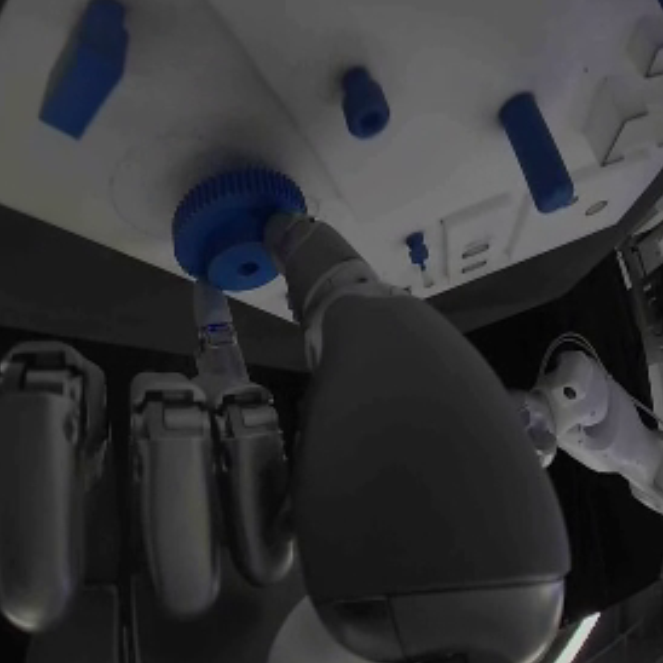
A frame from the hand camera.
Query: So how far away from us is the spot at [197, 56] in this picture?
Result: 81 millimeters, roughly.
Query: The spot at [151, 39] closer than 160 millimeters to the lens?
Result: Yes.
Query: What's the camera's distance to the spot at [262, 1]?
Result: The depth is 63 millimeters.
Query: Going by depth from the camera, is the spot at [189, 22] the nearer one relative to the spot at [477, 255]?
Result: Yes.
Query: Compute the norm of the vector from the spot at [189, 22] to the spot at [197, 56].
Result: ~10 millimeters
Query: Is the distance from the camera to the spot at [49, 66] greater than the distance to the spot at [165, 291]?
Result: No.
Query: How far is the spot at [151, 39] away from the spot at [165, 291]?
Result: Roughly 165 millimeters.
